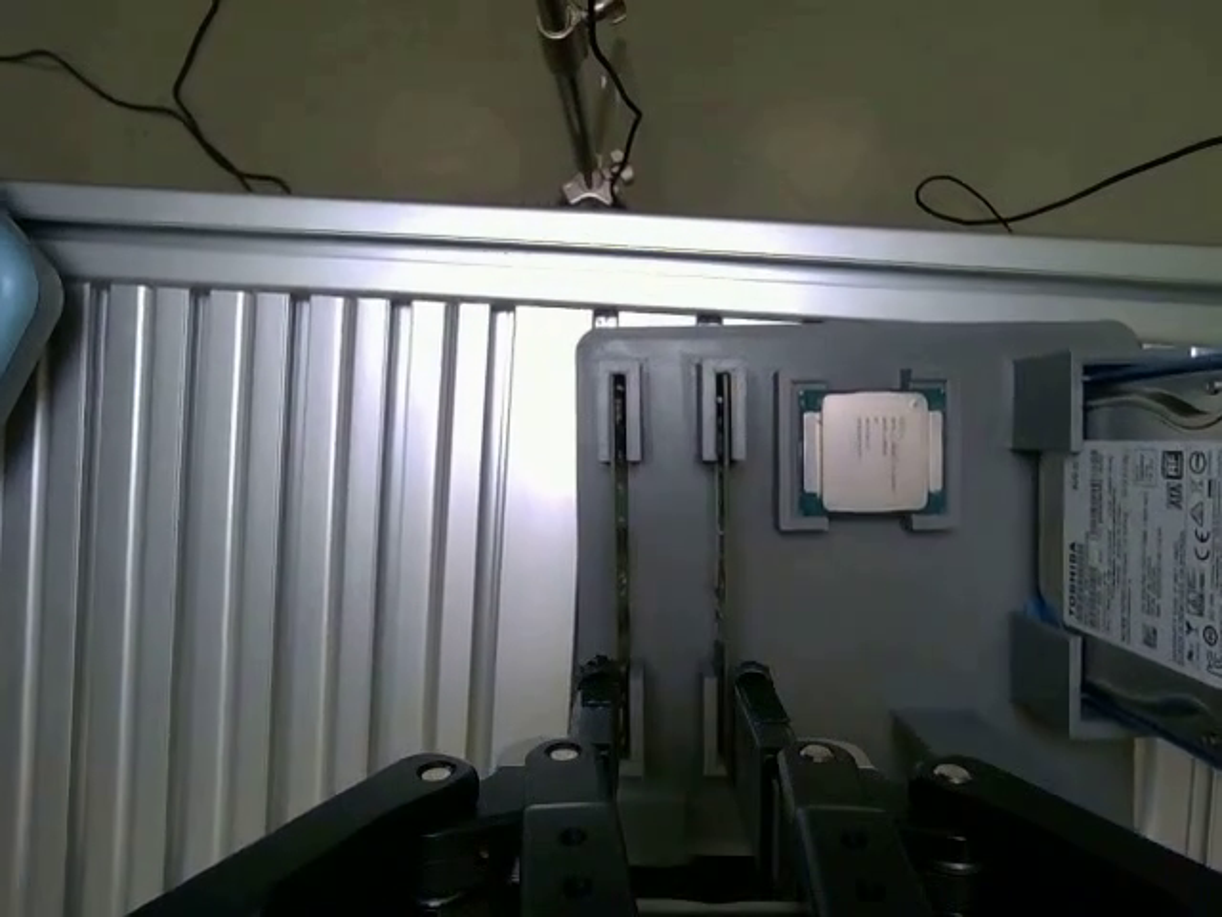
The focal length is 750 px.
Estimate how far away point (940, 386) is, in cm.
26.5
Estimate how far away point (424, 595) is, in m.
0.290
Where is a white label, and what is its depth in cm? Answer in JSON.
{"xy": [1142, 501], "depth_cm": 21.2}
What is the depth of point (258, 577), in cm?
29.2
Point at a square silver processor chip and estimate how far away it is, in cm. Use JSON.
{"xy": [871, 447], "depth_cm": 26.3}
